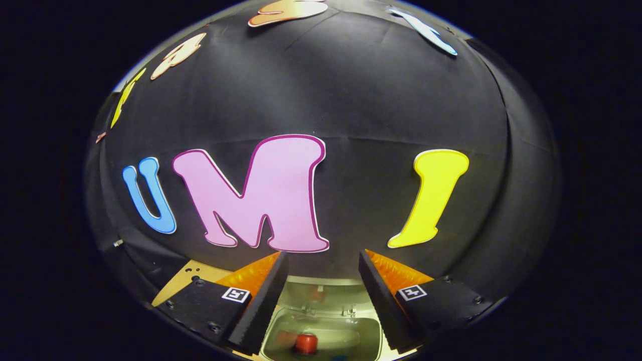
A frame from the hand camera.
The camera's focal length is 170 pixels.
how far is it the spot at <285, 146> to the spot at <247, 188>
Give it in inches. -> 5 in
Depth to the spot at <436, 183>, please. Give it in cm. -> 27 cm
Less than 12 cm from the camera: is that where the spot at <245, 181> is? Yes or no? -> no
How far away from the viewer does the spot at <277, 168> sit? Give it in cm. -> 28 cm
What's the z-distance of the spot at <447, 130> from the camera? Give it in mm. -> 228 mm
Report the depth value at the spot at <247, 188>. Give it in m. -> 0.29 m
